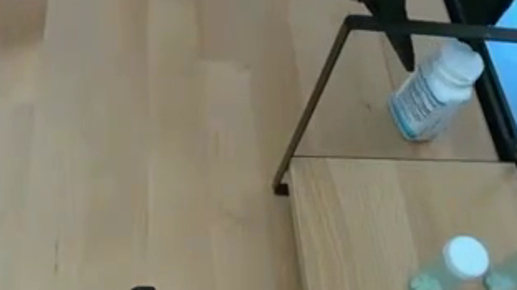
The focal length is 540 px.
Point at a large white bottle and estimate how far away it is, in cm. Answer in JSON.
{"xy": [433, 91], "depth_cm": 44.9}
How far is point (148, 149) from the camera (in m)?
0.445
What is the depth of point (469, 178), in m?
0.433
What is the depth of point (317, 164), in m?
0.412
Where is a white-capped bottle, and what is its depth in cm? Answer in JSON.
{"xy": [459, 267], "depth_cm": 32.0}
